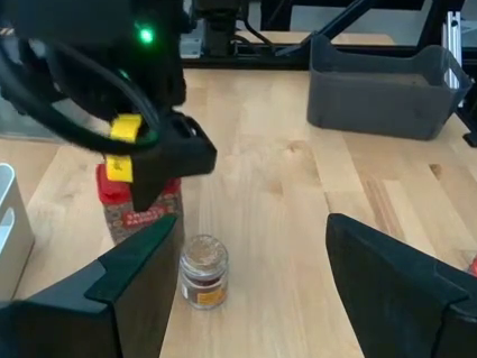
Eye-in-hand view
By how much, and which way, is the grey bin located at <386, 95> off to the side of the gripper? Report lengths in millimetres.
Just about 201 mm to the right.
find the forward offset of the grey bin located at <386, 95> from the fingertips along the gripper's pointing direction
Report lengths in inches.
Approximately 14.4 in.
